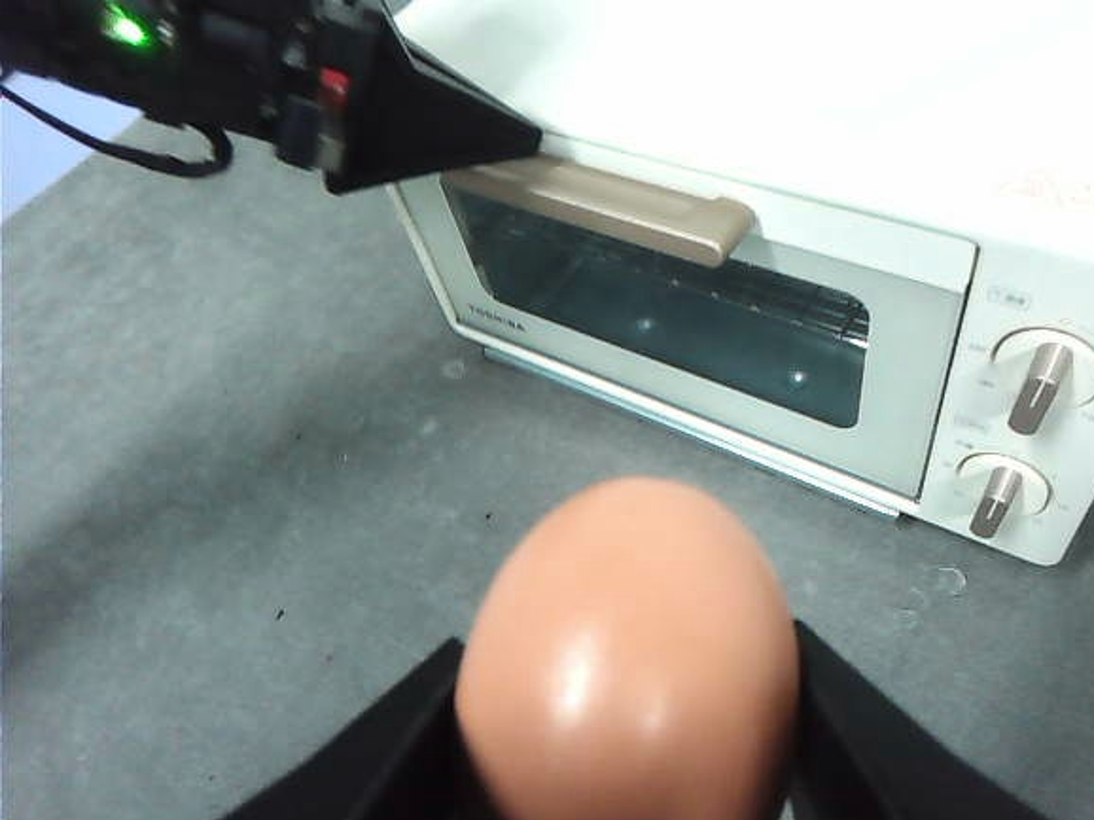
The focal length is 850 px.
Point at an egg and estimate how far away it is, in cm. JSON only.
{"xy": [629, 690], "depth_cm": 8.6}
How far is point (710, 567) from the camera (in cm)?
9.8
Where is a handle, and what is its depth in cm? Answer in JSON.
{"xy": [670, 222], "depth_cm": 31.7}
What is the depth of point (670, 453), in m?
0.491
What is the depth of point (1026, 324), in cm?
29.2
